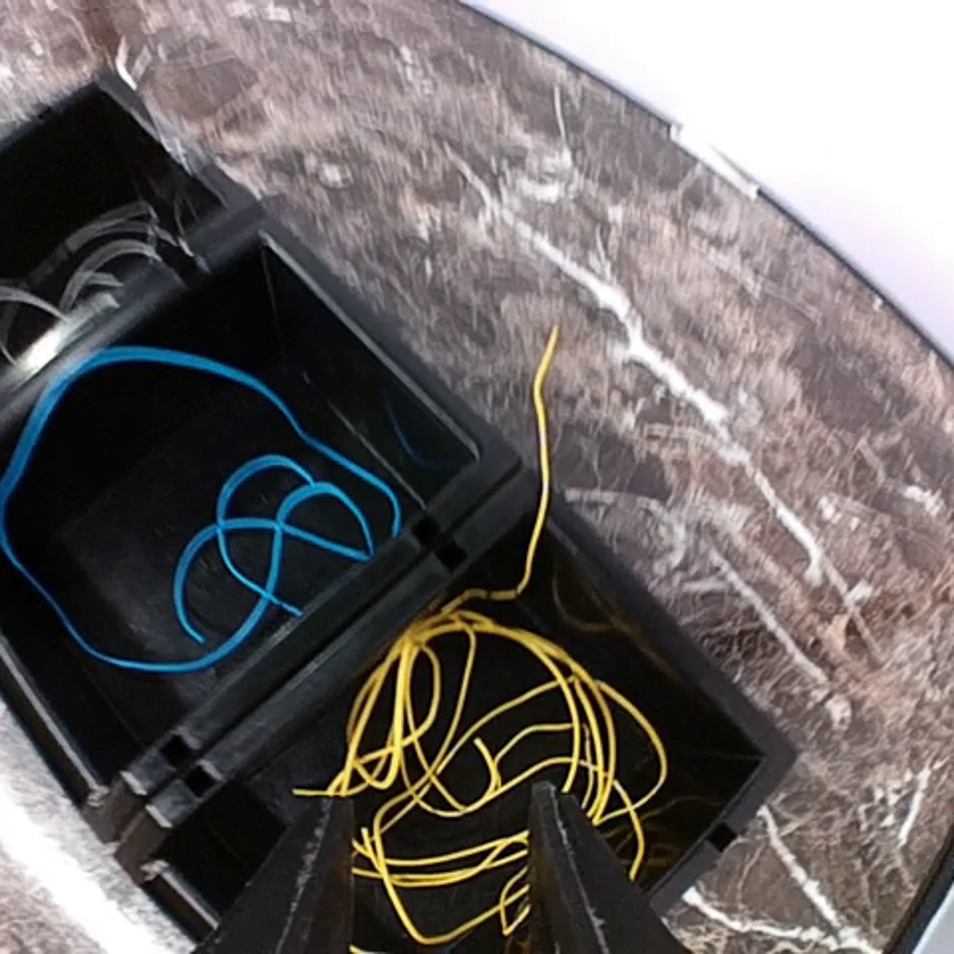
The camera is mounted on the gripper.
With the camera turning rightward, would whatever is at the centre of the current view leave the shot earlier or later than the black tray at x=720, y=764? Earlier.
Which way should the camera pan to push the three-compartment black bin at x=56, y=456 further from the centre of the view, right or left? Right.
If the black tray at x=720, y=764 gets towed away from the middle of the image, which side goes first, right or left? Right.
